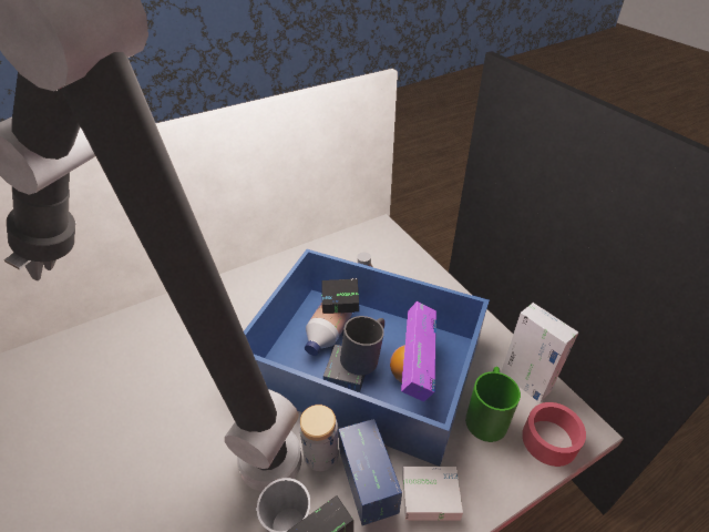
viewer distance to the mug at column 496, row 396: 889 mm
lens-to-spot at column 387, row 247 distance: 1258 mm
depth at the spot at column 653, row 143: 939 mm
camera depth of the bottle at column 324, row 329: 973 mm
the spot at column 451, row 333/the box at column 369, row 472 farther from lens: The spot at column 451, row 333
